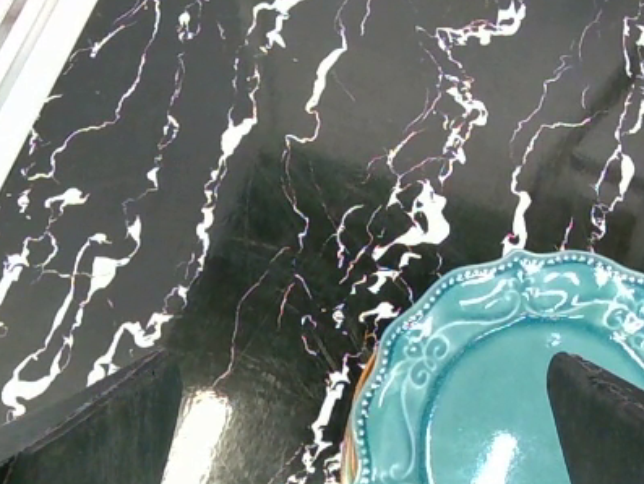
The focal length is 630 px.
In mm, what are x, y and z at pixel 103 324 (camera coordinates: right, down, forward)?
(-120, 45, 355)

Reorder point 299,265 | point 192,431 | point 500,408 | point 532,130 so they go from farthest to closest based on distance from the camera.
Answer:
point 532,130 > point 299,265 > point 192,431 > point 500,408

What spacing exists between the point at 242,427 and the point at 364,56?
0.236 metres

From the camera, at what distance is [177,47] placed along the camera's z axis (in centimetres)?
40.4

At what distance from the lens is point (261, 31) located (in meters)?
0.408

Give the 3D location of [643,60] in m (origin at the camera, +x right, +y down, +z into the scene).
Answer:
(0.211, -0.119, 0.407)

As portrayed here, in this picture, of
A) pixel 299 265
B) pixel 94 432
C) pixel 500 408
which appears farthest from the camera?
pixel 299 265

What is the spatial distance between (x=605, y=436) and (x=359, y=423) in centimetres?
19.7

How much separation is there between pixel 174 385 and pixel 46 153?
279mm

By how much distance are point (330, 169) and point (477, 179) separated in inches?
3.53

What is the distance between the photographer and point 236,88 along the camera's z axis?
15.62 inches

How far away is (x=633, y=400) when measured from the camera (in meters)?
0.105

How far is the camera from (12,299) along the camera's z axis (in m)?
0.359

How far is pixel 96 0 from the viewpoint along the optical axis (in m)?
0.414

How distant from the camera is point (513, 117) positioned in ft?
1.292

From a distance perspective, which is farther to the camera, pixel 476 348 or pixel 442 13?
pixel 442 13

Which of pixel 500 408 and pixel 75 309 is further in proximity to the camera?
pixel 75 309

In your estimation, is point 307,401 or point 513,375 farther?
point 307,401

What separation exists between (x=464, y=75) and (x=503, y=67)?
1.05 inches

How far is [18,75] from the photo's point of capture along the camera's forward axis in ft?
1.313

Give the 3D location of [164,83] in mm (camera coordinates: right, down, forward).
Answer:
(-94, -94, 397)

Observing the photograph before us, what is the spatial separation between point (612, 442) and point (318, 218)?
0.277 meters

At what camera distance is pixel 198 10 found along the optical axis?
0.412m
